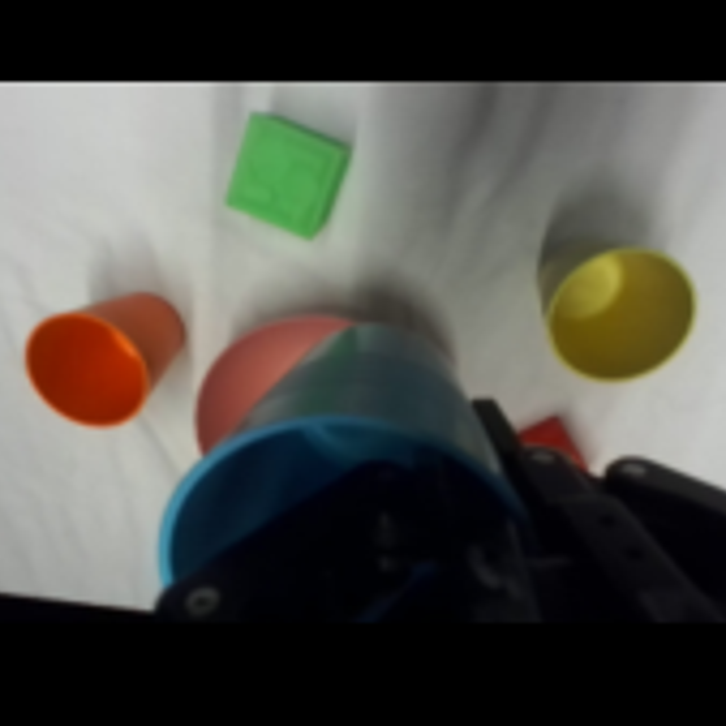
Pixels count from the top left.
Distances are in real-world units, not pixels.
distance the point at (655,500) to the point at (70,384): 361 millimetres
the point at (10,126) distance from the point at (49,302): 123 millimetres
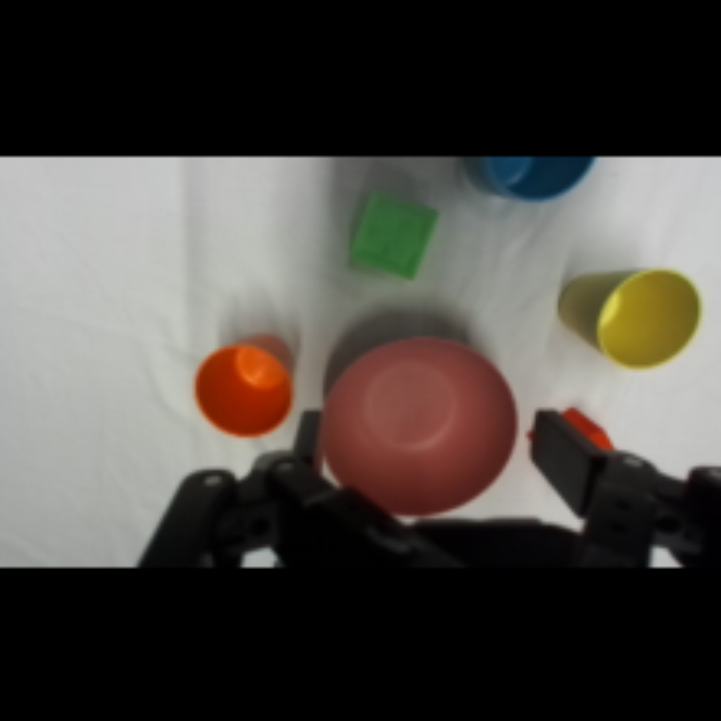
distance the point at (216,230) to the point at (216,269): 35 millimetres
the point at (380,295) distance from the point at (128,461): 319 millimetres
